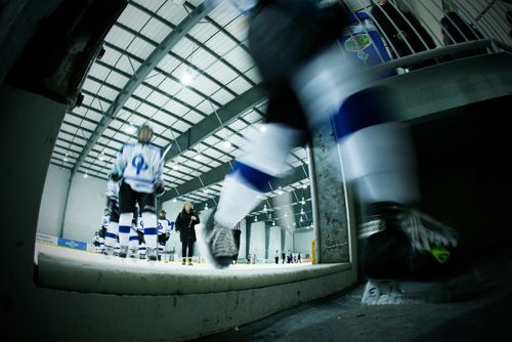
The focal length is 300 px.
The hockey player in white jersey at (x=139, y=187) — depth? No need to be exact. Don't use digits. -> four hundred thirteen centimetres
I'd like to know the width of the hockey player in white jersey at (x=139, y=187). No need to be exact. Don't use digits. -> sixty-one centimetres
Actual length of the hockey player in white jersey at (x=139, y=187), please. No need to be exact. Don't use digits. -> one hundred eighty-four centimetres
